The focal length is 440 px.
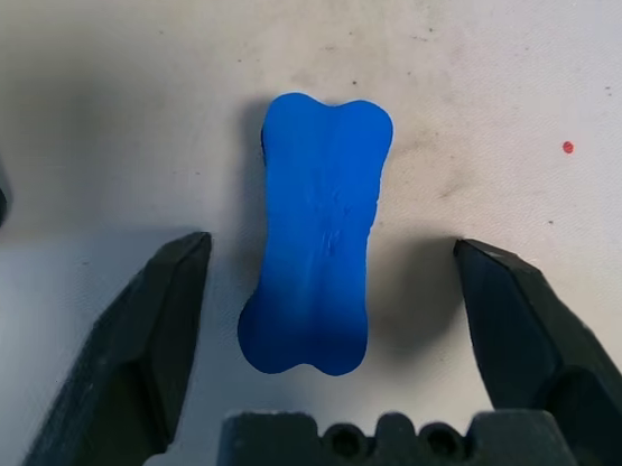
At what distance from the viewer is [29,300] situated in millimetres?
126

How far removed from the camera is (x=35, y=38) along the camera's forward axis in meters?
0.125

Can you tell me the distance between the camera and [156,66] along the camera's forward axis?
0.126 metres

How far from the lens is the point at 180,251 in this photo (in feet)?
0.340

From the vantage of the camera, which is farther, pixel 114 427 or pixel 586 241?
pixel 586 241

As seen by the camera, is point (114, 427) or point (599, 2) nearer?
point (114, 427)

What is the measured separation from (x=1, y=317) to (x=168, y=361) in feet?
0.239

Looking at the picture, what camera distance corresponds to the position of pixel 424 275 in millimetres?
130

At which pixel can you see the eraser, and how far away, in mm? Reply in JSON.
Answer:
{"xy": [319, 249], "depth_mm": 113}

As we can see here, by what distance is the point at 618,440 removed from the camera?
0.226 feet

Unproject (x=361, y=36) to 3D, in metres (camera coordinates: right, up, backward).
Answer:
(0.015, 0.058, -0.128)

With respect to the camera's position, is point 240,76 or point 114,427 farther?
point 240,76

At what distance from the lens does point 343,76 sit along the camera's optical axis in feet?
0.419

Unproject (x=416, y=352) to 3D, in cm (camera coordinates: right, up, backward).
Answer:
(3.1, -3.5, -13.0)

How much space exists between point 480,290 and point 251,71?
0.088m

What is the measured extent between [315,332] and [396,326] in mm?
29

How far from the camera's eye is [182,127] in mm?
127

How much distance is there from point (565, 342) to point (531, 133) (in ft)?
0.234
